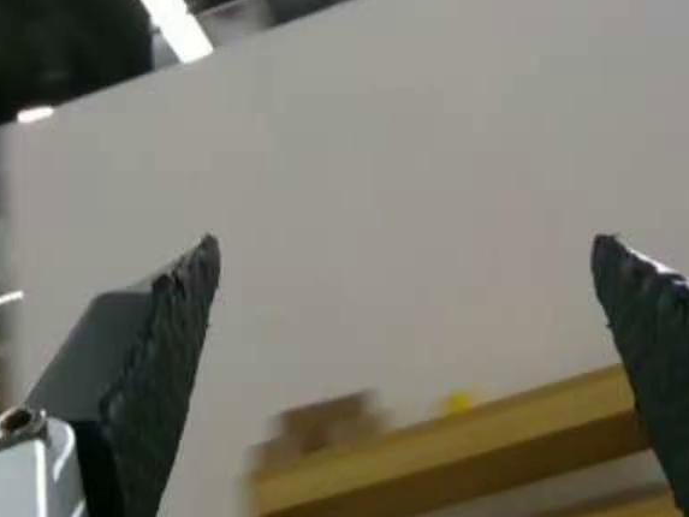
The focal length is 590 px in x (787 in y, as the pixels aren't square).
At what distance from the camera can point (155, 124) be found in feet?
7.983

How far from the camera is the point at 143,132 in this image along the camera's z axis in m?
2.436

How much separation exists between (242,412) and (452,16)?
4.637 ft

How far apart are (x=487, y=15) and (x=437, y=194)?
57.2 cm

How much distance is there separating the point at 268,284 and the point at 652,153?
148.8 cm

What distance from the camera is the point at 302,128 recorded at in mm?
2334

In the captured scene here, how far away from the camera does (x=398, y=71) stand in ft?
7.590

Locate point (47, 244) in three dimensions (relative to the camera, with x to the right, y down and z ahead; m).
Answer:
(-1.218, -0.041, 2.425)

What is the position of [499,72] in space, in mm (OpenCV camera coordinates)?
(603, -540, 2268)

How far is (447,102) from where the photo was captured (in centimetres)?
228.0

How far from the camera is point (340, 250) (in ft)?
7.412

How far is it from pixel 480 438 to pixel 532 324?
0.523 meters

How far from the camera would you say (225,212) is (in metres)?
2.332

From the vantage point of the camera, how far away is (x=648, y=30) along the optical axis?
2211mm

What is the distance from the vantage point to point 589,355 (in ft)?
6.727

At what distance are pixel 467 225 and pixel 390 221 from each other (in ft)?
0.957

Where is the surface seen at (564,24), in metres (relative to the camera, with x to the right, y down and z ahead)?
(0.853, -0.679, 2.257)

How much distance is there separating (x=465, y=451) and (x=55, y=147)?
191.4cm
